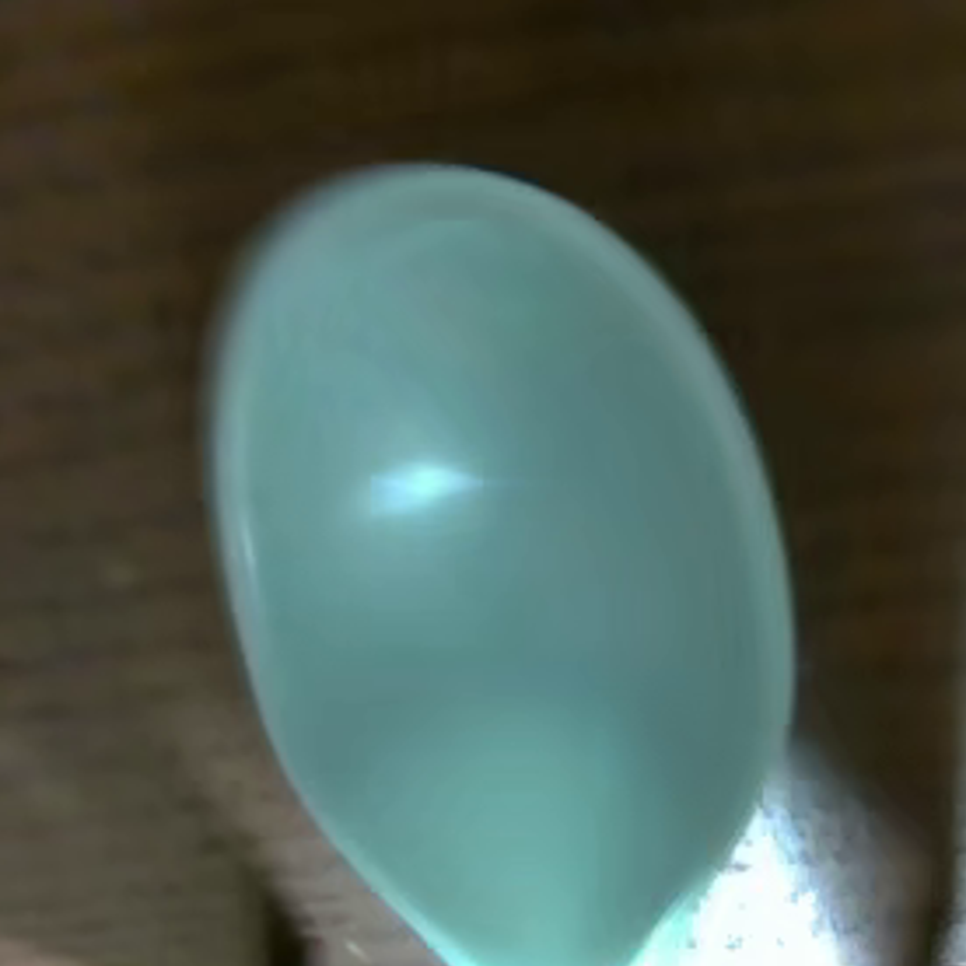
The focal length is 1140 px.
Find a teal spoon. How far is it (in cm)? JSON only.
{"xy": [498, 537], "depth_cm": 6.6}
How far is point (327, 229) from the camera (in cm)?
6.0
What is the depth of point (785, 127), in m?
0.06
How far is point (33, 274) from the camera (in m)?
0.06
